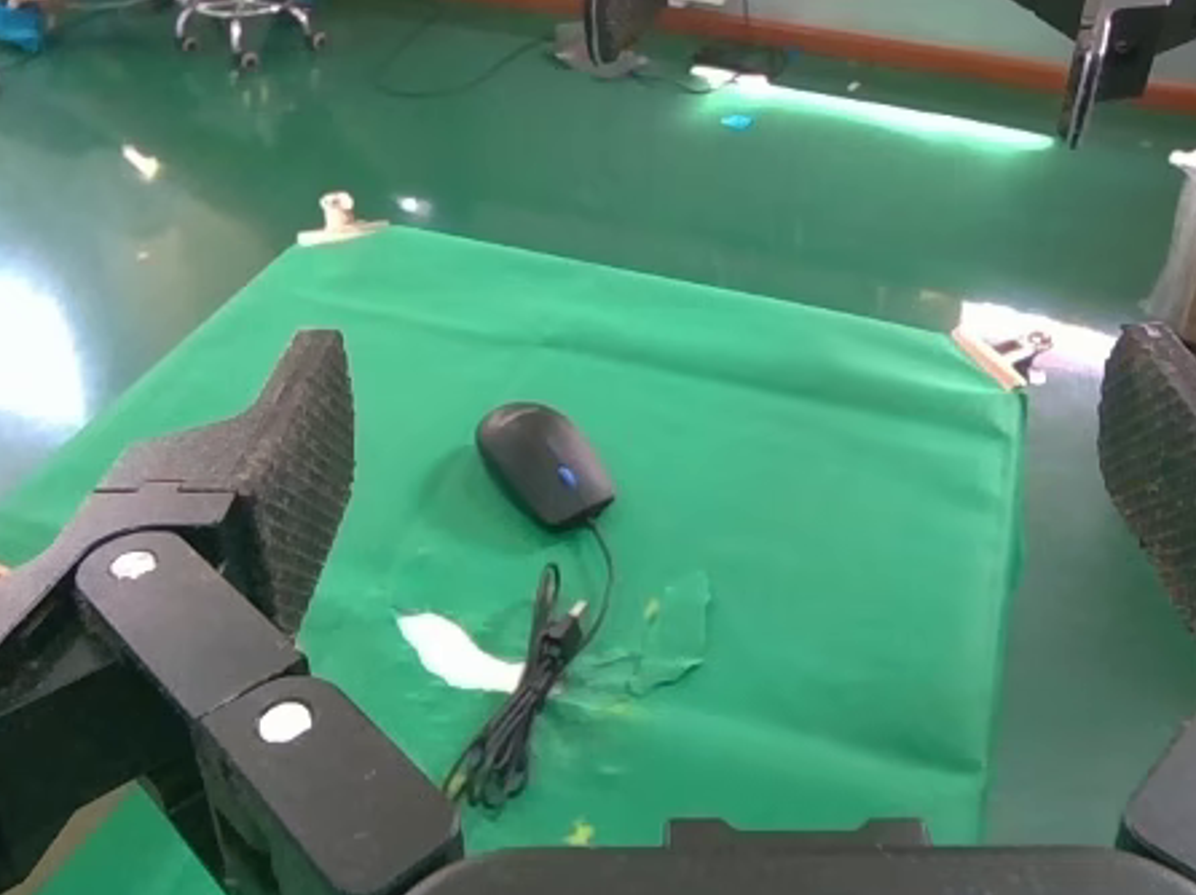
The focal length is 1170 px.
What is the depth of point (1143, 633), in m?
1.665
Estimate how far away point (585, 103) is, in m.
3.090
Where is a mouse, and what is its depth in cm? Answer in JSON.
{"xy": [540, 459], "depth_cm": 72.1}
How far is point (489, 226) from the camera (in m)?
2.568
